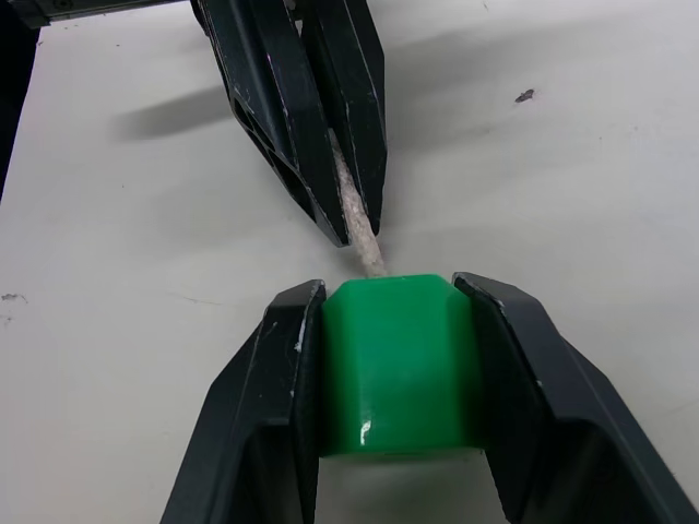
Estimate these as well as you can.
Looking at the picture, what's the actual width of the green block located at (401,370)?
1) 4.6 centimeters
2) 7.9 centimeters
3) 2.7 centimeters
3
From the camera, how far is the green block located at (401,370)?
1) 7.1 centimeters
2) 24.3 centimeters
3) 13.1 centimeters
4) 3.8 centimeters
1
